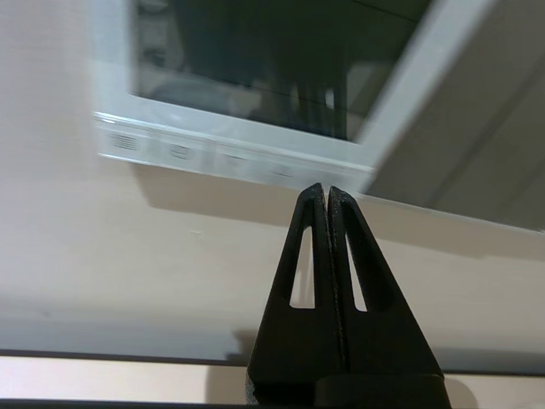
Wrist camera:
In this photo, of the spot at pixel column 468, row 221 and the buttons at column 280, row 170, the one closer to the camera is the buttons at column 280, row 170.
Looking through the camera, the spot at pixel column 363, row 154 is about 5 inches away.
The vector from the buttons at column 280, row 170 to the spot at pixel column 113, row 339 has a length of 9 inches.
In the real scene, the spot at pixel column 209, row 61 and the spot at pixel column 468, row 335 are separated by 12 inches, point to point.
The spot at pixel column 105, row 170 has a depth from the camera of 6 inches.
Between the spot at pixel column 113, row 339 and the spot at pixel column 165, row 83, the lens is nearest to the spot at pixel column 165, row 83.
